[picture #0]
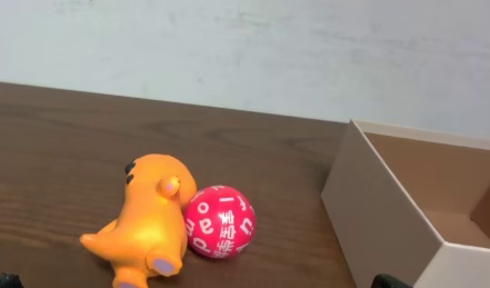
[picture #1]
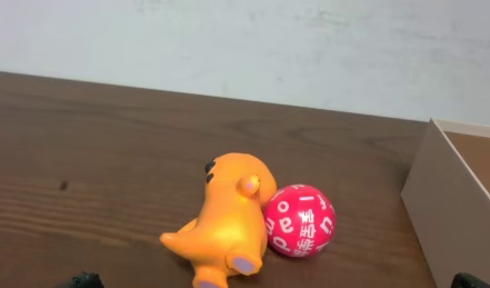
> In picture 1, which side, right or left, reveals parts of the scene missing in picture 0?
left
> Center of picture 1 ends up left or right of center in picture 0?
left
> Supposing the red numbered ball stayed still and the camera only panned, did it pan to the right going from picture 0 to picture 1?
no
